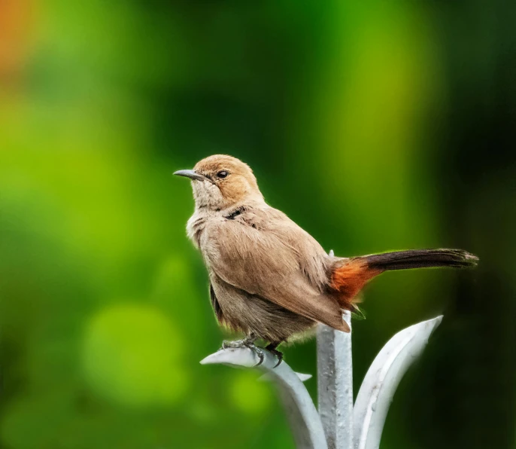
Camera-to-small brown bird at (277, 261) range?
53.6 cm

Does the small brown bird at (277, 261) stretch wider than 3.4 cm?
Yes

